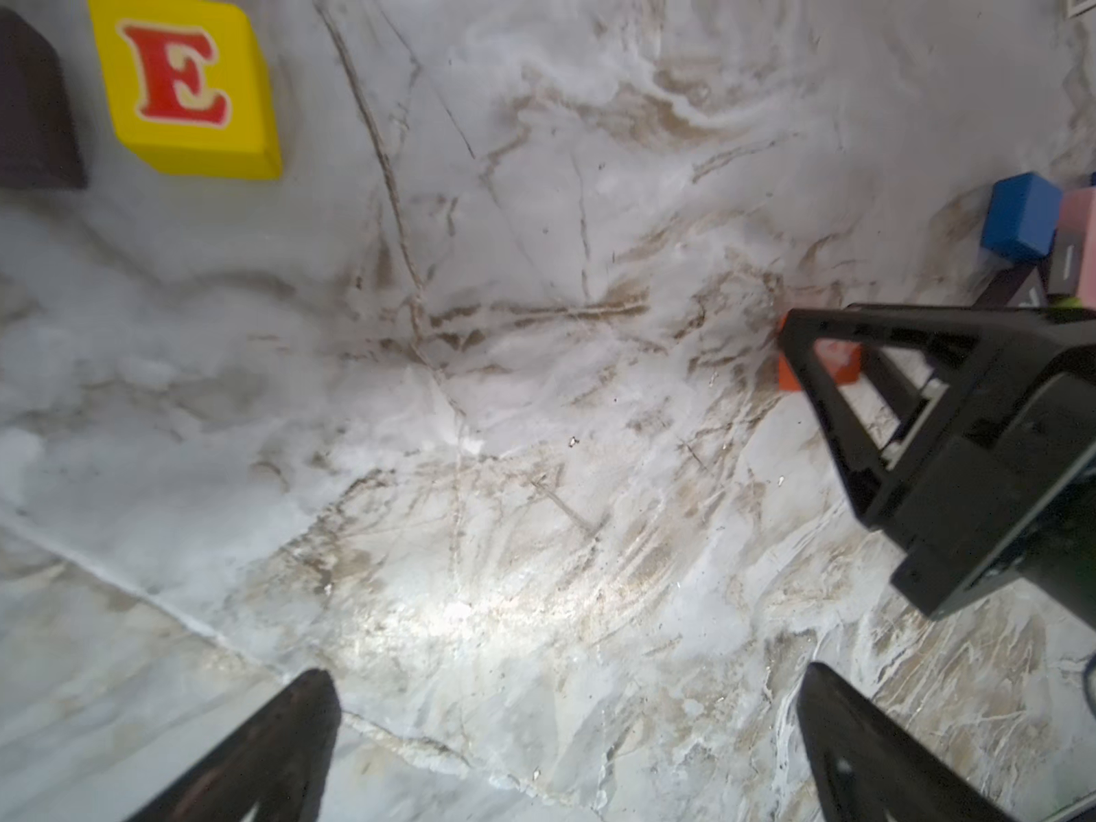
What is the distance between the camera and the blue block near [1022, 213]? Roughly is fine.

It's 22 centimeters away.

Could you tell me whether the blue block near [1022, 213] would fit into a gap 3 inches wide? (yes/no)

yes

